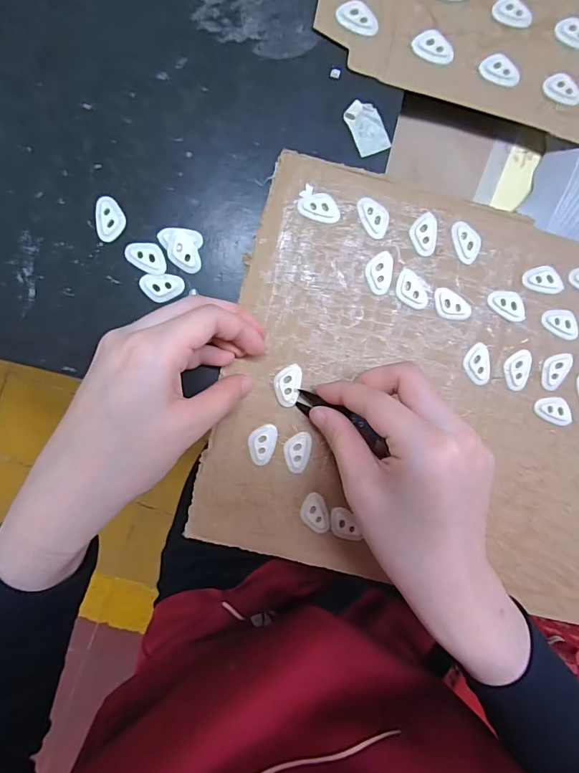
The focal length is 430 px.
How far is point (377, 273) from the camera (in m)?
0.260
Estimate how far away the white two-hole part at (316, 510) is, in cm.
27.0
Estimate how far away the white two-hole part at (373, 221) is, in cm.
26.1
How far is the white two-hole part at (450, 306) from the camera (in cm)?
26.4
